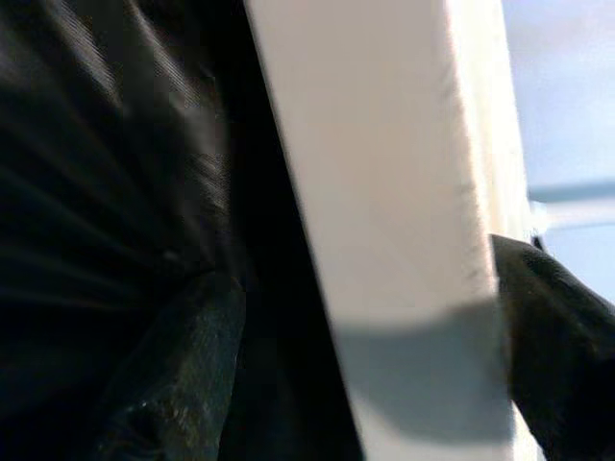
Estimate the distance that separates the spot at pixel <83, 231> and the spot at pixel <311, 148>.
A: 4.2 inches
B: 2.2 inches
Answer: B
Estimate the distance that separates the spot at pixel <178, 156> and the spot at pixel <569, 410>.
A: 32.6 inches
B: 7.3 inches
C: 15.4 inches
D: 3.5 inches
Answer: D
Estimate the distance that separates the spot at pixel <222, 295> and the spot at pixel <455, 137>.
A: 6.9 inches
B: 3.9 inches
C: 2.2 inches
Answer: C
